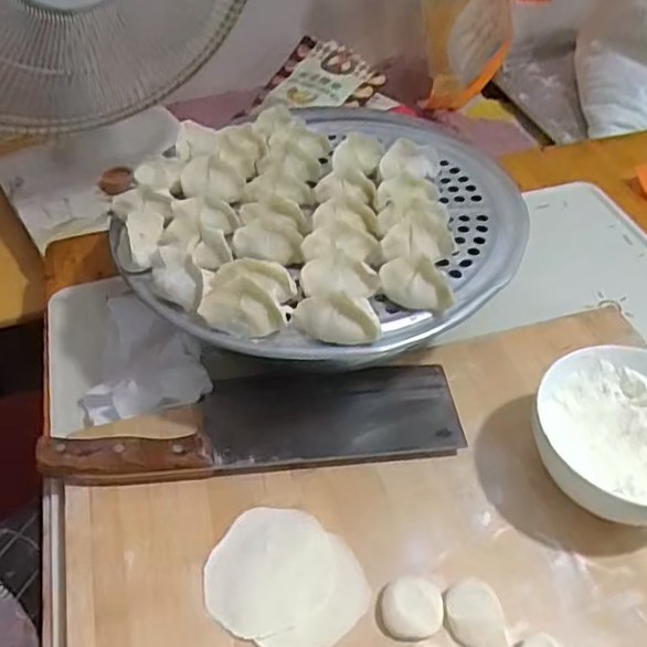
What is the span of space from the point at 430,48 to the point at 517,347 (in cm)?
58.5

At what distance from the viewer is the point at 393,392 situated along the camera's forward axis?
523mm

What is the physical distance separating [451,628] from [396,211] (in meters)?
0.286

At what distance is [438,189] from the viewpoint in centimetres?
56.1

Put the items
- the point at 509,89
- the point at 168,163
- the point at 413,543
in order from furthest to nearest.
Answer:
the point at 509,89 → the point at 168,163 → the point at 413,543

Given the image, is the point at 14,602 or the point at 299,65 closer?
the point at 14,602

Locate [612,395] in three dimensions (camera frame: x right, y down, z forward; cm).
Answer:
(21.1, 5.3, 48.0)

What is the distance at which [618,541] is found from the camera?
436 mm

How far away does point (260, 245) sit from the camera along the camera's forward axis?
50.4 centimetres

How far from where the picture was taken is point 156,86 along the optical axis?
0.795 meters

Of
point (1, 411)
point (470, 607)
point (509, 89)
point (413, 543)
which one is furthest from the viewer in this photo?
point (509, 89)

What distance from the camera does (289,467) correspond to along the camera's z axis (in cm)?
47.8

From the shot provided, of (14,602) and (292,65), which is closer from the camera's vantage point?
(14,602)

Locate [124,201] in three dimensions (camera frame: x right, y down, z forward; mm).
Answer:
(-161, -99, 532)

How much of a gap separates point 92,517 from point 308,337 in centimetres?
19.7

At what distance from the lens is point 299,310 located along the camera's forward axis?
43.5cm

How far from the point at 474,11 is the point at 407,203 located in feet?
1.606

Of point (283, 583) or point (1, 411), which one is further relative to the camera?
point (1, 411)

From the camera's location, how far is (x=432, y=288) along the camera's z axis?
44.8 cm

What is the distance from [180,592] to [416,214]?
30.7cm

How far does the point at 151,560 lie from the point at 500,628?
0.224 m

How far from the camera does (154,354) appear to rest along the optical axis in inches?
22.34

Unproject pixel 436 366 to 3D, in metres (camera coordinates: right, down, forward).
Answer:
(0.094, 0.035, 0.545)
